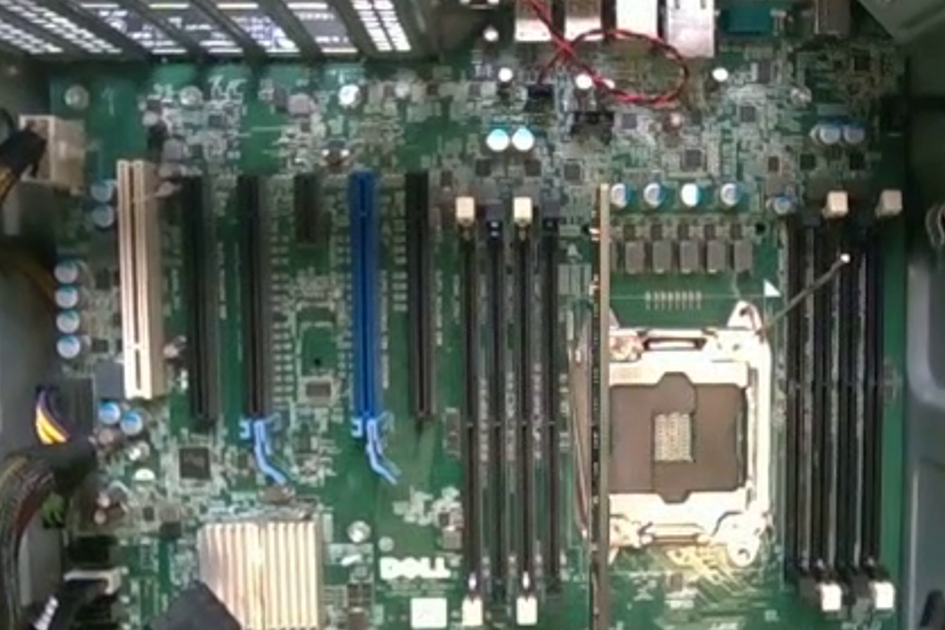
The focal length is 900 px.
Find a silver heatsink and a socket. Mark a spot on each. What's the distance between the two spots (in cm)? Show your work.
Silver heatsink: pixel (257, 574), depth ≈ 33.7 cm
Socket: pixel (683, 433), depth ≈ 34.6 cm
Gap in the image plane ≈ 17.1 cm
Depth gap = 34.6 - 33.7 = 0.9 cm
Straight-line distance = √(gap in the image plane² + depth gap²) = √(17.1² + 0.9²) = 17.1 cm
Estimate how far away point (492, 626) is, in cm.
34.7
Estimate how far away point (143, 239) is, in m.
0.32
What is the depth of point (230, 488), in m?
0.34
